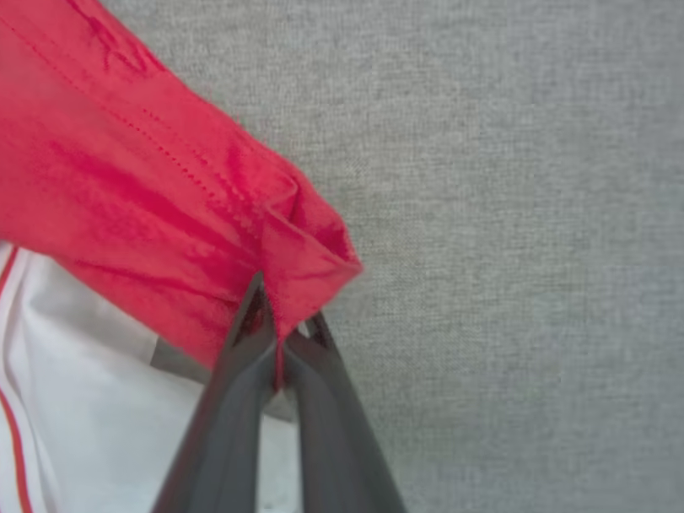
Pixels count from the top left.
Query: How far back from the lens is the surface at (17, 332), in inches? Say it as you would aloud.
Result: four inches
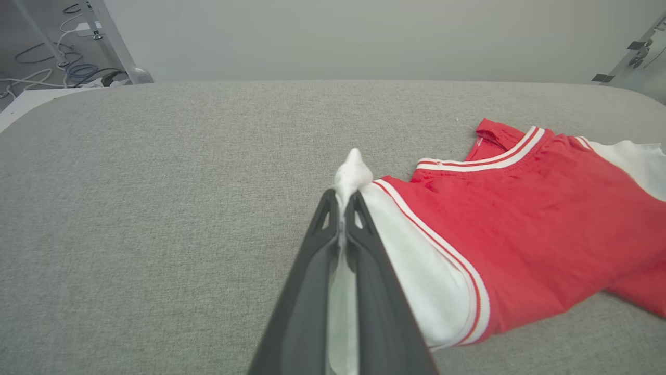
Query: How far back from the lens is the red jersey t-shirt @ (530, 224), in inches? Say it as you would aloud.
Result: eight inches
